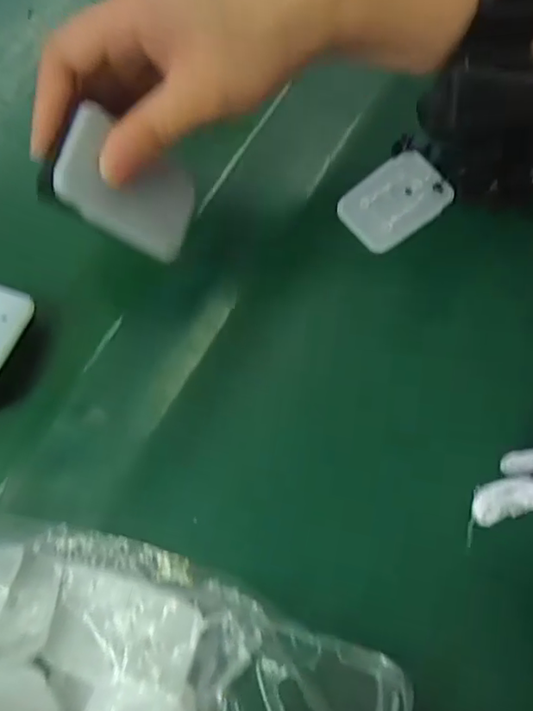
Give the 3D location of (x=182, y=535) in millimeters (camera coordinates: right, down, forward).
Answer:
(-44, 94, 294)

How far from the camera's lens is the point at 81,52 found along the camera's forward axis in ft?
0.756

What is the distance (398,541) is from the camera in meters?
0.322

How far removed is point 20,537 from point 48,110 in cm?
19.9

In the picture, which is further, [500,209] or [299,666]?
[500,209]

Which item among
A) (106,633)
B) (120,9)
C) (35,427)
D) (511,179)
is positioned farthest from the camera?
(511,179)

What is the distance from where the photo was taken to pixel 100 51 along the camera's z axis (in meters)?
0.232

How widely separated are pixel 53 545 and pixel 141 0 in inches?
9.74

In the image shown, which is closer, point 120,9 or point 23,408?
point 120,9

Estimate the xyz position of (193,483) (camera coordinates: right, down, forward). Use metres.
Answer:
(-0.041, 0.071, 0.314)

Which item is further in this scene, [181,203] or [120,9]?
[181,203]

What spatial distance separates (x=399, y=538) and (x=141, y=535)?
5.71 inches

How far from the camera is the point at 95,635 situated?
26.3 cm

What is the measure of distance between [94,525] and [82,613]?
0.040 m

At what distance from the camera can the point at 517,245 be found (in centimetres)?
37.0

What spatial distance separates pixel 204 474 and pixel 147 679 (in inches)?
4.14

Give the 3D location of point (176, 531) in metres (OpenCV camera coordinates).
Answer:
(-0.047, 0.092, 0.294)

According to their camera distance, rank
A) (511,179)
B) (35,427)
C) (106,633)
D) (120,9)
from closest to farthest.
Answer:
(120,9)
(106,633)
(35,427)
(511,179)

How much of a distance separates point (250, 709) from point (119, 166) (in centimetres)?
25.9

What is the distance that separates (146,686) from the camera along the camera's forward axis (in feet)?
0.828

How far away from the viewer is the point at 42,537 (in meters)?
0.278

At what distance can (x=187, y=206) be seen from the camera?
0.912 feet

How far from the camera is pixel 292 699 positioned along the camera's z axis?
273 millimetres
